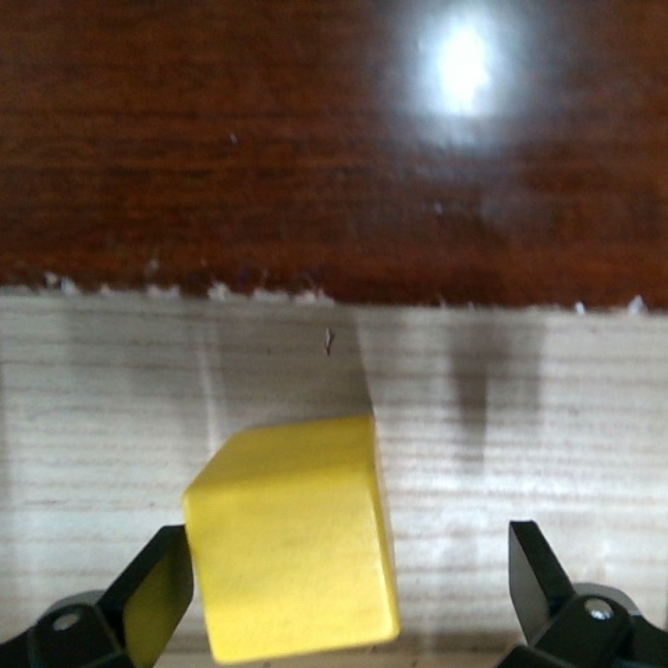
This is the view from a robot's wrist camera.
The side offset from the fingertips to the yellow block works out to 1cm to the left.
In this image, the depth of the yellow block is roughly 13cm.
